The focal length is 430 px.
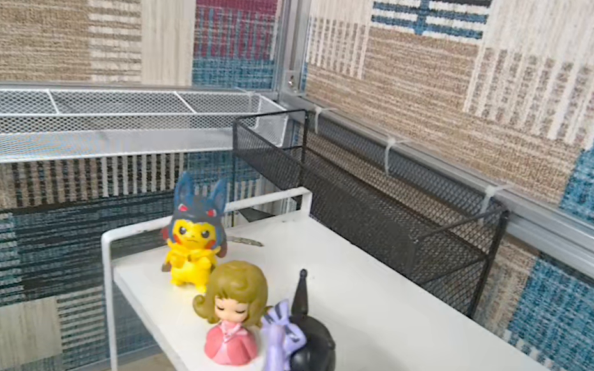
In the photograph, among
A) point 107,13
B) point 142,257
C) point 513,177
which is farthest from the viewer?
point 107,13

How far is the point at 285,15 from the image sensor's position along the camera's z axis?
2.227 ft

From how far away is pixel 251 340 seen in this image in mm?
249

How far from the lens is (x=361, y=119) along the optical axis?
1.992 feet

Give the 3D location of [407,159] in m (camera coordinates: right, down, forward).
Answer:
(0.120, -0.024, 0.499)

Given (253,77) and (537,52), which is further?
(253,77)

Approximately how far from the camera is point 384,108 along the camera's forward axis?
57.4cm

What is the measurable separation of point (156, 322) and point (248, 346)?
63 mm

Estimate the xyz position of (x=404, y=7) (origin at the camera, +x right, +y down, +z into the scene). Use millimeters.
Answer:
(120, -187, 533)

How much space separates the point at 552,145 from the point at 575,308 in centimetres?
14.5

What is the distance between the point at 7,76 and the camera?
499mm

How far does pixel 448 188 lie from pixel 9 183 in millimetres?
534

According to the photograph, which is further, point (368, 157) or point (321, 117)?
point (321, 117)

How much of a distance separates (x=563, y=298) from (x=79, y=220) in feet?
1.98

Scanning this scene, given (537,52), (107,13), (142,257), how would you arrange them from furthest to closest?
(107,13), (537,52), (142,257)

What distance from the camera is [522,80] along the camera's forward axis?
434 mm

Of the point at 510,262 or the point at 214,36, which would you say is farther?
the point at 214,36

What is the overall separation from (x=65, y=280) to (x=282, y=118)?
400 millimetres

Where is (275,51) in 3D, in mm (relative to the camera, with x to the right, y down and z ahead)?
(-38, -193, 703)

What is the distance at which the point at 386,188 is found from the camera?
535mm

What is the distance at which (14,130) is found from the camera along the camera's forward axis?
48.1cm

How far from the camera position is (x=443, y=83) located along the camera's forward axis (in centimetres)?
50.2

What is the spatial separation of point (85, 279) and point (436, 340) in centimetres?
55.2
